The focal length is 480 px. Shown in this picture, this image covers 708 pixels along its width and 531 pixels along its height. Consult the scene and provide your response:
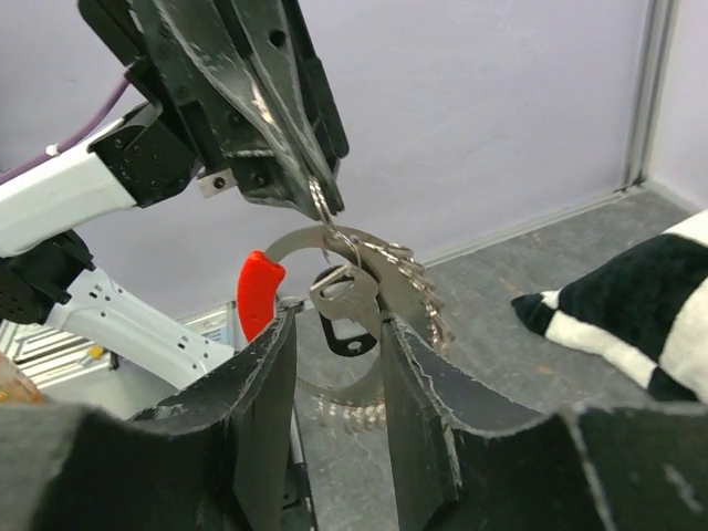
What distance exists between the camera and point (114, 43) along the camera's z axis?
283 millimetres

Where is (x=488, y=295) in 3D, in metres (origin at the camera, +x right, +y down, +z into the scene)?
(0.211, 0.048, 0.755)

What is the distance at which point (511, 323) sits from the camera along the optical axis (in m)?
0.70

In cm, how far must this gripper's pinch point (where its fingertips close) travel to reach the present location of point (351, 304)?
2.1

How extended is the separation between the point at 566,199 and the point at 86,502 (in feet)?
3.29

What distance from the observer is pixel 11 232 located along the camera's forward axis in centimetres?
40.0

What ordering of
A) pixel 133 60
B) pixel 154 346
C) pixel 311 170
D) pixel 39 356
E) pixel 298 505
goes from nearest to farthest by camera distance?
1. pixel 311 170
2. pixel 133 60
3. pixel 154 346
4. pixel 298 505
5. pixel 39 356

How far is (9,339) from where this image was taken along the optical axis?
3.104 feet

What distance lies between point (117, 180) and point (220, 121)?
166mm

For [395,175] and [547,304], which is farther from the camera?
[395,175]

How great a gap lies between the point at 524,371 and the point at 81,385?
2.342 feet

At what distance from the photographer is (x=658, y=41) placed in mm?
758

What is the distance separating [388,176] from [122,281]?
48.8cm

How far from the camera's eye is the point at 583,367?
622 mm

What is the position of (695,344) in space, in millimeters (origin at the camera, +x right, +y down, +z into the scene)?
(347, 80, 489)

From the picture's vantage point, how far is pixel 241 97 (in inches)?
7.26

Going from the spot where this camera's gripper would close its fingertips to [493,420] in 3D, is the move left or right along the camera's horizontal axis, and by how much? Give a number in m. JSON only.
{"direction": "right", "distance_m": 0.026}

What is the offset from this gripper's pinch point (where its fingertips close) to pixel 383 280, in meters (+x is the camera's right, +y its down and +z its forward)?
(0.015, -0.012, 0.019)

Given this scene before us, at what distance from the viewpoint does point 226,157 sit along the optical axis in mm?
223

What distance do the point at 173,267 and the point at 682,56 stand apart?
88.1cm

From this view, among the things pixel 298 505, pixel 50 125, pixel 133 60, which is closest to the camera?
pixel 133 60

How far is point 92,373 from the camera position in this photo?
0.82m

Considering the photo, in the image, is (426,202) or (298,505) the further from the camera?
(426,202)

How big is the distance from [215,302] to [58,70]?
440mm

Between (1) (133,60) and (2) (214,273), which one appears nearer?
(1) (133,60)

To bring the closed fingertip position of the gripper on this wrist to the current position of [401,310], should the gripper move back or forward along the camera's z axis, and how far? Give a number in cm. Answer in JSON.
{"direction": "forward", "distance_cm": 2.1}

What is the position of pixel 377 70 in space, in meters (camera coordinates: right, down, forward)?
(0.035, -0.286, 0.701)
